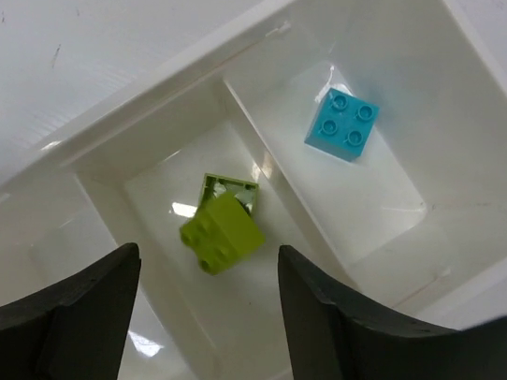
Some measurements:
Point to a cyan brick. (343, 124)
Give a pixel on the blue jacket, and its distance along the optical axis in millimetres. I can't answer that: there isn't a blue jacket in the photo.
